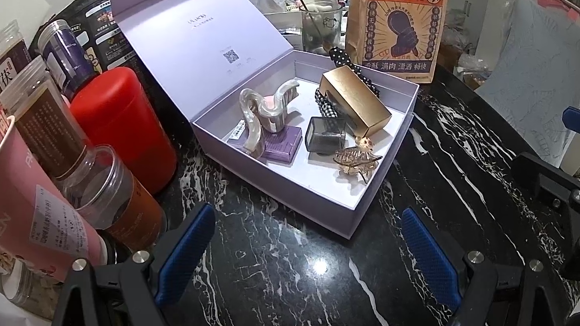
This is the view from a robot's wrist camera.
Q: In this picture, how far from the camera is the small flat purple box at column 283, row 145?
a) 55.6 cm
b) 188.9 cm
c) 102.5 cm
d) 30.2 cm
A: d)
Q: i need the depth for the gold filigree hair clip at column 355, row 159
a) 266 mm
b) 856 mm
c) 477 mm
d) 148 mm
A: a)
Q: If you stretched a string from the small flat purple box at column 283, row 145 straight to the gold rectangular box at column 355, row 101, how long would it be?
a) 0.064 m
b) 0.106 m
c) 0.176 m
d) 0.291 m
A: b)
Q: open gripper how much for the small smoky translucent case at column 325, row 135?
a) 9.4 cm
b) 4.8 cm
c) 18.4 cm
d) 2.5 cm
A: b)
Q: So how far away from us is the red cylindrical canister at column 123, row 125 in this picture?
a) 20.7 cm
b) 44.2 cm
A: a)
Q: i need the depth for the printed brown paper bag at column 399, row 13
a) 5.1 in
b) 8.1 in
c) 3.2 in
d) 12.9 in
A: d)
